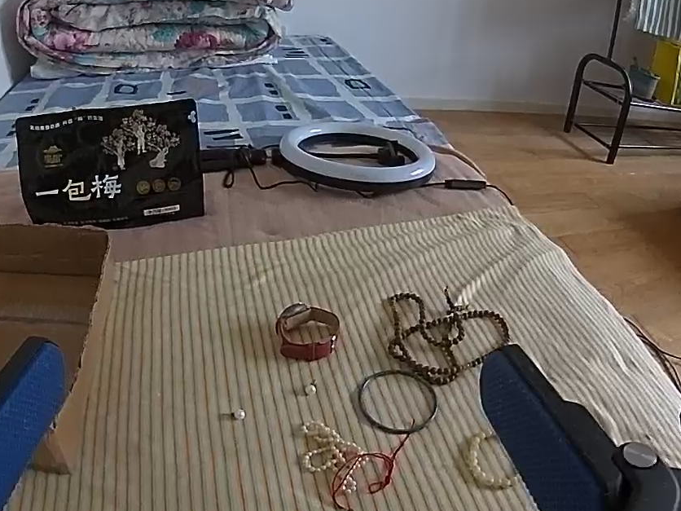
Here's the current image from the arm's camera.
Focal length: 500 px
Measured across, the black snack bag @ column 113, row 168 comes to 6.0 inches.
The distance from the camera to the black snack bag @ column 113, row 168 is 24.2 inches.
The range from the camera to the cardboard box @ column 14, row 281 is 20.0 inches.
